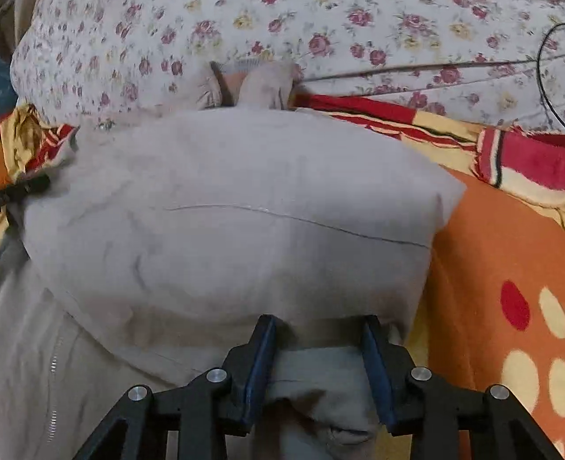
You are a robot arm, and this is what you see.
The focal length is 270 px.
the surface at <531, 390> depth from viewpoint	77 millimeters
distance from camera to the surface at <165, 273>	118 millimeters
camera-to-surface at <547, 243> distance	138 millimeters
